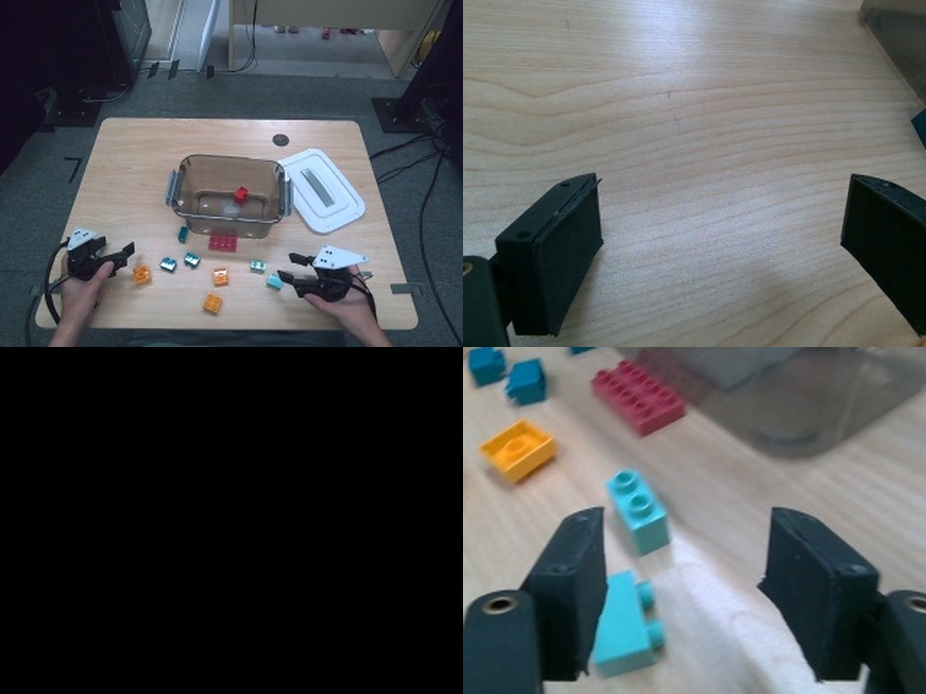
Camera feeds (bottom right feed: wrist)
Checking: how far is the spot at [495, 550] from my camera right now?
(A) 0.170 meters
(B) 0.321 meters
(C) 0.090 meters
(A)
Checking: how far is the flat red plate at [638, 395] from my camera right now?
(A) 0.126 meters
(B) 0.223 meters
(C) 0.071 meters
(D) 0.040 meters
(B)
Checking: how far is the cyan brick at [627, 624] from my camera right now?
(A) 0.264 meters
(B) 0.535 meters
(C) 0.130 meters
(C)
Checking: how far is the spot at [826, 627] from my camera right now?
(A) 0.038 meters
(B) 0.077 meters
(B)
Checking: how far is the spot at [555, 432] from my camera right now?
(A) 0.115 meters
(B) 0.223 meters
(B)
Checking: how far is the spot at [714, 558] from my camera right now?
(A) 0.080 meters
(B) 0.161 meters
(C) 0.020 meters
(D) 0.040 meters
(B)
